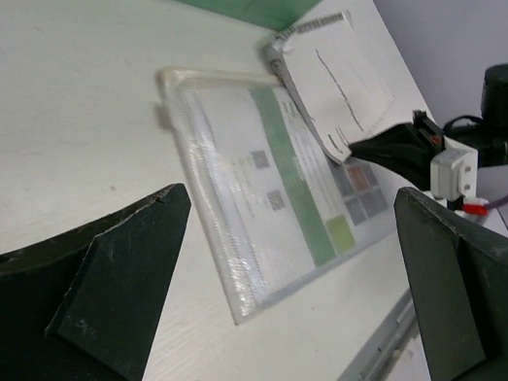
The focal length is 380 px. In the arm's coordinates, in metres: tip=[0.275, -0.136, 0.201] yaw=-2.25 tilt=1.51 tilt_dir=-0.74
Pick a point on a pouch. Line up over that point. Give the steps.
Pouch: at (262, 196)
Spot straight below the gripper: (115, 286)
Error right in the picture ≈ 0.115 m
Error up in the picture ≈ 0.108 m
Picture right, in the arm's axes = (cos(yaw), sin(yaw)) = (cos(-2.25), sin(-2.25)) = (-0.628, -0.778)
Picture up, in the arm's axes = (-sin(yaw), cos(yaw)) = (0.778, -0.628)
Move = error right · picture right + error up · picture up = 0.115 · (-0.628, -0.778) + 0.108 · (0.778, -0.628) = (0.012, -0.157) m
New position = tip + move = (0.275, -0.136) + (0.012, -0.157) = (0.287, -0.293) m
Length of the move = √(0.012² + (-0.157)²) = 0.157 m
Already lined up (within 0.02 m)? 0.157 ≥ 0.02, so no
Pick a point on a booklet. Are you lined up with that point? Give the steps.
Booklet: at (340, 89)
Spot straight below the gripper: (115, 286)
Error right in the picture ≈ 0.223 m
Error up in the picture ≈ 0.313 m
Picture right, in the arm's axes = (cos(yaw), sin(yaw)) = (cos(-2.25), sin(-2.25)) = (-0.628, -0.778)
Picture up, in the arm's axes = (-sin(yaw), cos(yaw)) = (0.778, -0.628)
Move = error right · picture right + error up · picture up = 0.223 · (-0.628, -0.778) + 0.313 · (0.778, -0.628) = (0.103, -0.370) m
New position = tip + move = (0.275, -0.136) + (0.103, -0.370) = (0.378, -0.506) m
Length of the move = √(0.103² + (-0.370)²) = 0.384 m
Lined up (within 0.02 m)? 0.384 ≥ 0.02, so no
